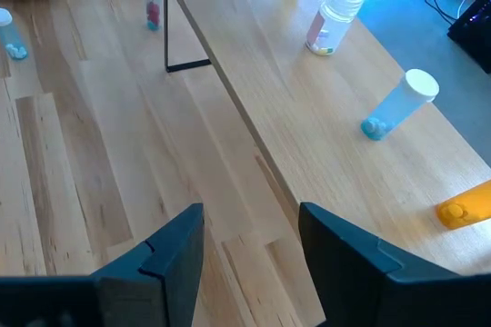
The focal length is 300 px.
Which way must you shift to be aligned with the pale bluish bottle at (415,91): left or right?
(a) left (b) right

(b) right

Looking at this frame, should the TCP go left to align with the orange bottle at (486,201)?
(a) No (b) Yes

(a) No

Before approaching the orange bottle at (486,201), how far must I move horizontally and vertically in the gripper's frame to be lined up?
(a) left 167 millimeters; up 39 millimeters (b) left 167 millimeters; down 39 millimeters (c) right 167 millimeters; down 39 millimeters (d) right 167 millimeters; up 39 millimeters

(c) right 167 millimeters; down 39 millimeters

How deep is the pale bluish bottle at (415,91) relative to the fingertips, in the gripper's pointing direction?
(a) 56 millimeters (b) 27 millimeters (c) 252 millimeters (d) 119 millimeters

(d) 119 millimeters

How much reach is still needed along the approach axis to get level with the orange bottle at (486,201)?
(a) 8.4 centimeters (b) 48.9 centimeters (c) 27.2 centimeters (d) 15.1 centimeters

(a) 8.4 centimeters

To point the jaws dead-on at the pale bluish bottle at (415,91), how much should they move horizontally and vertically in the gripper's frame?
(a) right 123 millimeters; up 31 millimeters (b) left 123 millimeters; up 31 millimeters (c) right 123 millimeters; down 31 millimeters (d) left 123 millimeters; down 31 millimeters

(a) right 123 millimeters; up 31 millimeters

